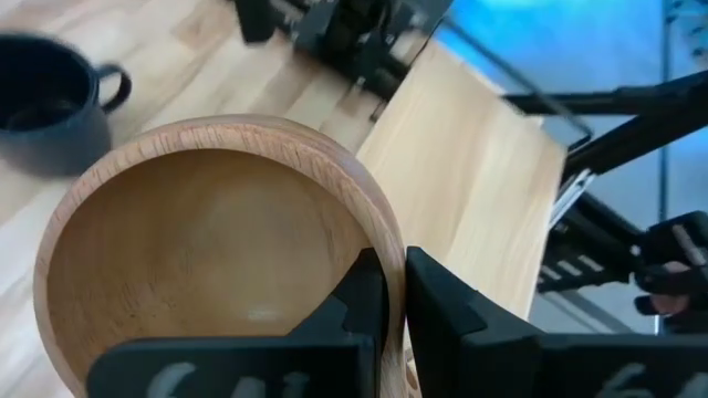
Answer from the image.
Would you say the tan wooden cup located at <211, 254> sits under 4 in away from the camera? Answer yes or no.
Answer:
no
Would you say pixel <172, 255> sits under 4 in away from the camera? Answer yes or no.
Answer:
no
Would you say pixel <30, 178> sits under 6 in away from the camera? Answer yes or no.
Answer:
no
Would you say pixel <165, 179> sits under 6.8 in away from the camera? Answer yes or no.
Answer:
yes
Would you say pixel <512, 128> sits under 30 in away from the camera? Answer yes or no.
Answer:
yes
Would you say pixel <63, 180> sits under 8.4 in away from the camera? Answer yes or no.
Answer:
no
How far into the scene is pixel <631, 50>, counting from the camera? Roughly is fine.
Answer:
about 98 in
